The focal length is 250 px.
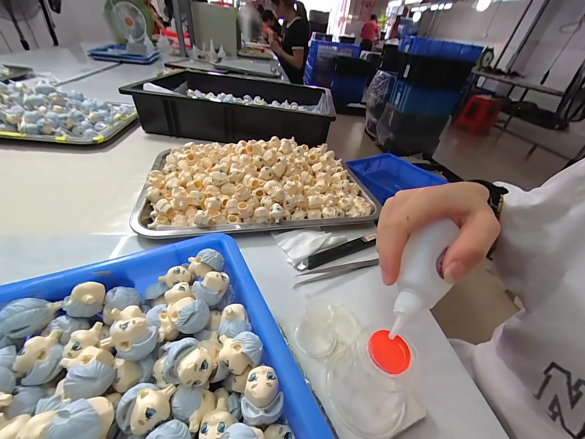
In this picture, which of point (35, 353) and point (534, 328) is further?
point (534, 328)

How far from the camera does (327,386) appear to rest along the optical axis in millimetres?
190

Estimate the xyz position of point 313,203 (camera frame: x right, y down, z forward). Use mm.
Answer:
(31, -23, 358)

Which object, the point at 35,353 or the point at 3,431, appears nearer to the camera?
the point at 3,431

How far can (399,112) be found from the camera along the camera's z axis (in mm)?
2434

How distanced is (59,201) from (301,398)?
0.507m

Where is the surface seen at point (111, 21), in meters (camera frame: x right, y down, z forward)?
(-0.988, -1.083, 1.345)

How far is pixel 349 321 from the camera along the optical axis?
0.778 feet

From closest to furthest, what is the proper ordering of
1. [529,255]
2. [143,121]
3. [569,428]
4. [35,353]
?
1. [35,353]
2. [569,428]
3. [529,255]
4. [143,121]

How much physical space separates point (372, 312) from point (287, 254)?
0.383 ft

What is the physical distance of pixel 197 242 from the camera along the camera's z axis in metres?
0.224

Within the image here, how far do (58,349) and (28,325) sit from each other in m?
0.027

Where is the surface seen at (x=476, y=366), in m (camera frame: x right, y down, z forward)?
(0.235, 0.187, 0.313)

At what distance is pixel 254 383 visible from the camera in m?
0.142

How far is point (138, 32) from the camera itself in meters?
1.383

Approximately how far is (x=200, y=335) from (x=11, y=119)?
22.95 inches

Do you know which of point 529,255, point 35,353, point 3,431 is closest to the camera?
point 3,431

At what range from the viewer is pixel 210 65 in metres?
1.192

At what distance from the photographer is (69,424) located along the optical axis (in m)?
0.112

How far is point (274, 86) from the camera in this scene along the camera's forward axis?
2.383 ft

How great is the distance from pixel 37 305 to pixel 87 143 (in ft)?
1.360

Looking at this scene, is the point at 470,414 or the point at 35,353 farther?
the point at 470,414

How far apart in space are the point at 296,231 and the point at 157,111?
16.97 inches
